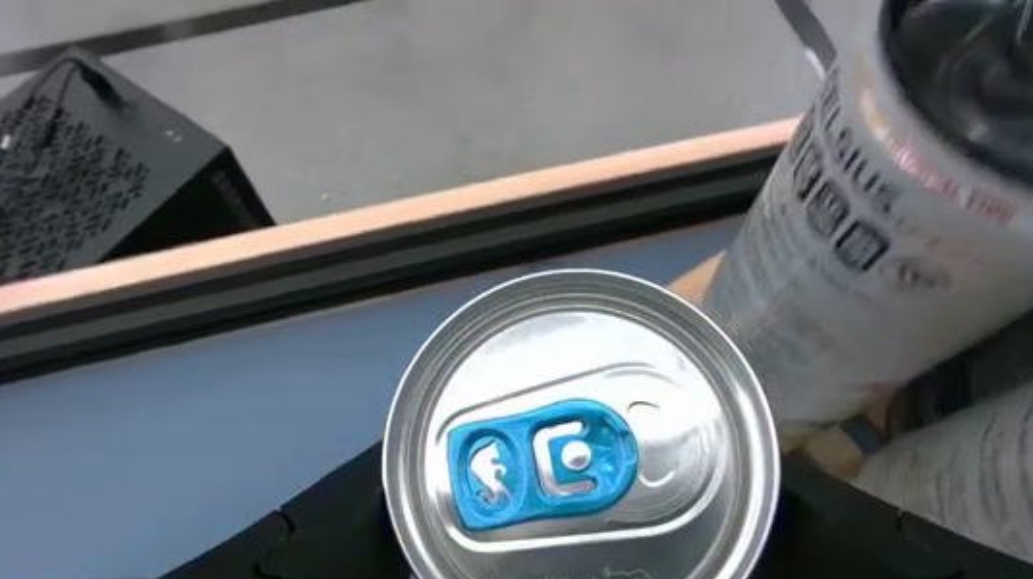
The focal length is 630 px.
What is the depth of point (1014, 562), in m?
0.063
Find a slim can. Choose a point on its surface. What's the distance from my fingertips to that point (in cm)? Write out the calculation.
Where the fingertips would meet: pixel (569, 461), depth ≈ 11.0 cm
Slim can: pixel (580, 471), depth ≈ 8.6 cm
Forward = object depth - fingertip depth = 8.6 - 11.0 = -2.4 cm
Right of the fingertips ≈ -0.1 cm
Down from the fingertips ≈ -0.3 cm
Distance = √(forward² + right² + down²) = √((-2.4)² + (-0.1)² + (-0.3)²) = 2.4 cm
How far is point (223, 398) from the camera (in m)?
0.243
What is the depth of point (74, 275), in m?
0.254
